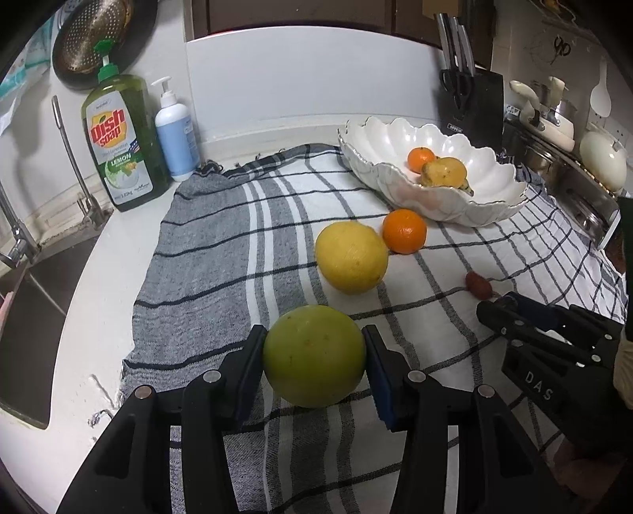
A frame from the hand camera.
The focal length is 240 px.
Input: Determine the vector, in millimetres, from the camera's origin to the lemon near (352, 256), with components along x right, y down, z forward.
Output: (27, -9, 168)
